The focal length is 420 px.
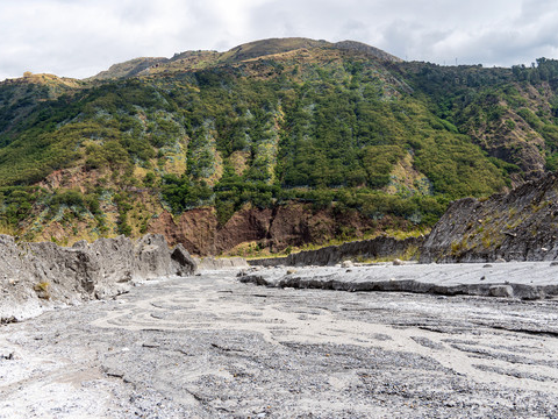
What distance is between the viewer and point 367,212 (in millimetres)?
68598

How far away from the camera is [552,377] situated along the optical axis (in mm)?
4780

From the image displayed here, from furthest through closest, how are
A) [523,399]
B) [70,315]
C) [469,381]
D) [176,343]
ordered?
[70,315]
[176,343]
[469,381]
[523,399]

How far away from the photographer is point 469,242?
63.4 feet

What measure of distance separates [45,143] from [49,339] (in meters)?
75.5

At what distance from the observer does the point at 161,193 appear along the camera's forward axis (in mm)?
73305

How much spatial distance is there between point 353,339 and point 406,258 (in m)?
22.0

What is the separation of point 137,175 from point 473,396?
74918 mm

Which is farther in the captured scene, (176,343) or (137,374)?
(176,343)

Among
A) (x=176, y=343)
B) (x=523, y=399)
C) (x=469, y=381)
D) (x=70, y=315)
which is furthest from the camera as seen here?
(x=70, y=315)

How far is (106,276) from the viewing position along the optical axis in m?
24.7

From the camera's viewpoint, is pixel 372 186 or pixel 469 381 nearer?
pixel 469 381

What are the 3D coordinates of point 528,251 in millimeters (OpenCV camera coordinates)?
(9192, 1567, 15008)

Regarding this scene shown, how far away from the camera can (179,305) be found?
1644 centimetres

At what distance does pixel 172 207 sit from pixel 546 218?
210ft

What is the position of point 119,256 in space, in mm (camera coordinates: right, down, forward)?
(-10933, 3232, 28857)

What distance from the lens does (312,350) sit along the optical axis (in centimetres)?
715

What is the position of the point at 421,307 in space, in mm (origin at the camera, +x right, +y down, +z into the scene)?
(3524, 2431, 10159)

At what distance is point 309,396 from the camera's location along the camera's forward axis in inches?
193

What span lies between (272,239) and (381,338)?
6573cm

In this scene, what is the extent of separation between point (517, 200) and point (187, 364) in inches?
655

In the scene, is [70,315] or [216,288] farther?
[216,288]

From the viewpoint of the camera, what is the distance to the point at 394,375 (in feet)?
17.7
